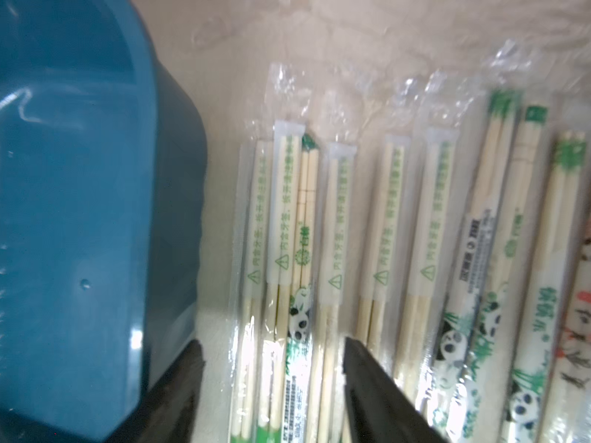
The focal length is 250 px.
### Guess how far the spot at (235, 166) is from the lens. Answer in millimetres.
129 millimetres.

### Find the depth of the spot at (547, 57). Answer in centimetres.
12.1 centimetres.

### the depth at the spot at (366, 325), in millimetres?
128 millimetres.

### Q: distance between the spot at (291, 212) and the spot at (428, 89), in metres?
0.084 metres.

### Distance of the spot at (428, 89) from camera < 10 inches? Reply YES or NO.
YES.

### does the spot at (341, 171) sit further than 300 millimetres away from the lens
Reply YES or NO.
NO.

